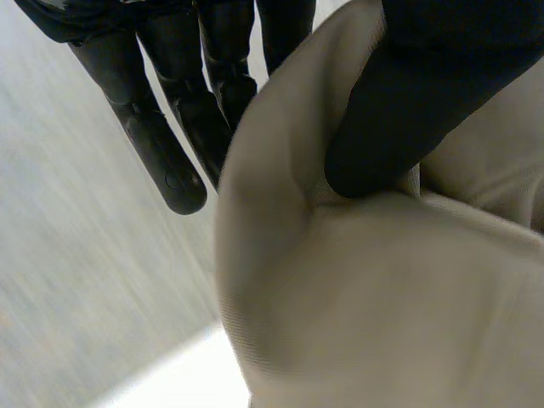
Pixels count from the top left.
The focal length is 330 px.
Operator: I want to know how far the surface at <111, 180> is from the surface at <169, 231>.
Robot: I'd say 12.8cm.
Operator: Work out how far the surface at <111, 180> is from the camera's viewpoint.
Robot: About 55.5cm.
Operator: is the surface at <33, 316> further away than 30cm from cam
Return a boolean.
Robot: true
